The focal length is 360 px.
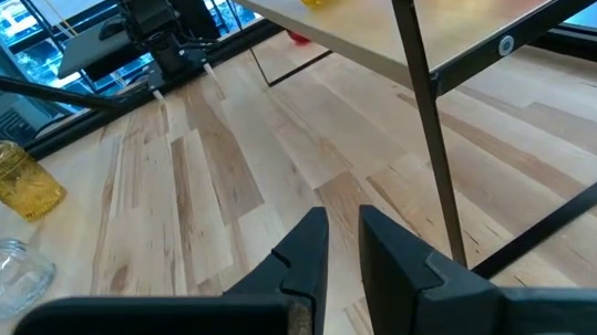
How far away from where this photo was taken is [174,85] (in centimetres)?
69.3

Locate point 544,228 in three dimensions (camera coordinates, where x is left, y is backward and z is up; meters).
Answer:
(-0.154, -0.220, -0.038)

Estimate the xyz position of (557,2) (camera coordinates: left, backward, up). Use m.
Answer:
(-0.100, -0.133, 0.063)

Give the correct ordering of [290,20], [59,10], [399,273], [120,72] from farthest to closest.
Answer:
[59,10]
[120,72]
[290,20]
[399,273]

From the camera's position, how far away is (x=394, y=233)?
84mm

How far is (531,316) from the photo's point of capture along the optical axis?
1.36 inches

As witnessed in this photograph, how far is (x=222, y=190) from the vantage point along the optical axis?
384 millimetres

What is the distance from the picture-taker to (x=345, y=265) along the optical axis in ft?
0.842

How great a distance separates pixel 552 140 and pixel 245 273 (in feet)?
0.852

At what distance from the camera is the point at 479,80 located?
0.357 m

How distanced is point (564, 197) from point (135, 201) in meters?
0.425

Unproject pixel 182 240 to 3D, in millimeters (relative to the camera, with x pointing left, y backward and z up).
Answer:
(111, -348, -70)

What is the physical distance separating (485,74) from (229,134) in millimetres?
309

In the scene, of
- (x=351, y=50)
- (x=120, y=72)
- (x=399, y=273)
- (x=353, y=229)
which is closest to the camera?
(x=399, y=273)

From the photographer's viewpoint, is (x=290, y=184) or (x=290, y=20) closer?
(x=290, y=20)

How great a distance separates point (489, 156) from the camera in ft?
0.918

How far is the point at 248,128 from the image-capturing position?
465 mm

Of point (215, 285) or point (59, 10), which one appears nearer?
point (215, 285)

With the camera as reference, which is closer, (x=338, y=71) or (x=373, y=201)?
(x=373, y=201)

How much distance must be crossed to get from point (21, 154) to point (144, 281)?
30.2cm

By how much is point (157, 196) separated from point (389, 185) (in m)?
0.273

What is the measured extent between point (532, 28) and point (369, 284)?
11.9 cm

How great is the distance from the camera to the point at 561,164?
24.9 centimetres
